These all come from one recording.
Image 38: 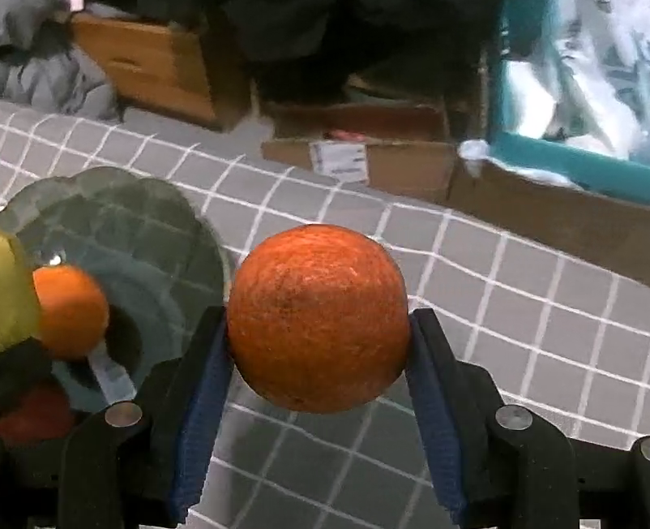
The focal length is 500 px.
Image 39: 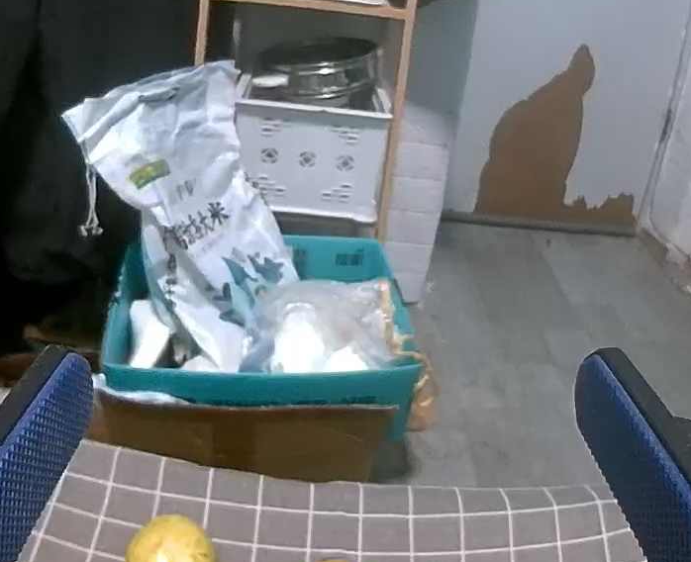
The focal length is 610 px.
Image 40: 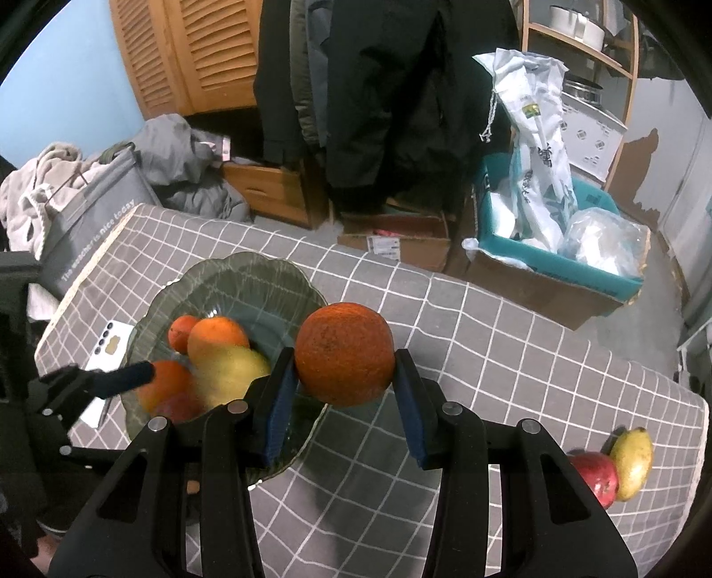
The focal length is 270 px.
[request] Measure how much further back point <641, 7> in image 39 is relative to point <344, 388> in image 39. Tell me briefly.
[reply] Roughly 83.0 cm.
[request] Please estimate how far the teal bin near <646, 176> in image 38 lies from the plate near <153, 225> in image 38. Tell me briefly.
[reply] Roughly 42.2 cm in a straight line.
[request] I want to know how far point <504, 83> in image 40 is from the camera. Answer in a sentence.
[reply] The camera is 25.3 cm from point <504, 83> in image 40.
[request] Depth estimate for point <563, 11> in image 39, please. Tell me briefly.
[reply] 150.1 cm.
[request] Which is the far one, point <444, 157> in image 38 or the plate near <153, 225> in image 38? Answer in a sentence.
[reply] Point <444, 157> in image 38 lies farther out.
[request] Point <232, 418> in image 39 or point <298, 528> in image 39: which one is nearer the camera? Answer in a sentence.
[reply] It's point <298, 528> in image 39.
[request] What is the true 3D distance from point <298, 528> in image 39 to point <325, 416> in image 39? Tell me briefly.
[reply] About 22.8 cm apart.
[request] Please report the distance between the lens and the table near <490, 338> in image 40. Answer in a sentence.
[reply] I'd estimate 23.8 cm.
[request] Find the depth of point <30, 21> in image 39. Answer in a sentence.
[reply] The depth is 58.3 cm.
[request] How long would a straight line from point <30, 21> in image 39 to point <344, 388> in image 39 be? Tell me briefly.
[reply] Around 54.5 cm, point to point.
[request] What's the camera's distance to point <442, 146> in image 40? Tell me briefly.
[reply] Close to 44.1 cm.
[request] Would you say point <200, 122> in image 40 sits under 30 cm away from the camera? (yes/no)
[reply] No
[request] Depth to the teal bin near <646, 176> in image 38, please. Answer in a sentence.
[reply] I'd say 38.5 cm.
